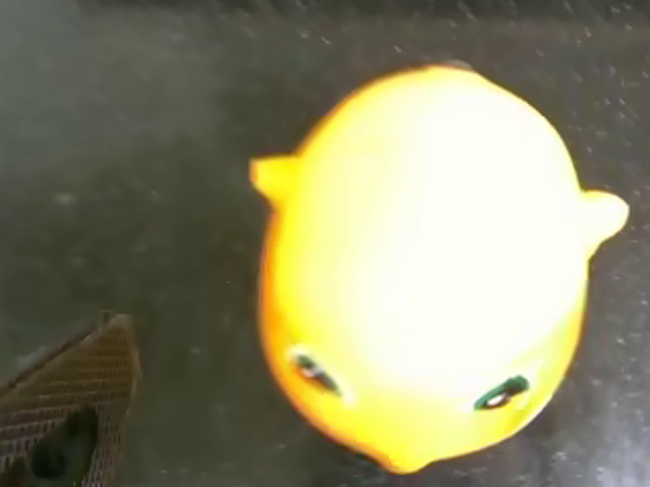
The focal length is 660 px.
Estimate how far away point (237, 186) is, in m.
0.249
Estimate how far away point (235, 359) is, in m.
0.227
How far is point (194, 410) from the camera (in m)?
0.222
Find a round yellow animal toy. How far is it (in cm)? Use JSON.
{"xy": [422, 280], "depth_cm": 9.7}
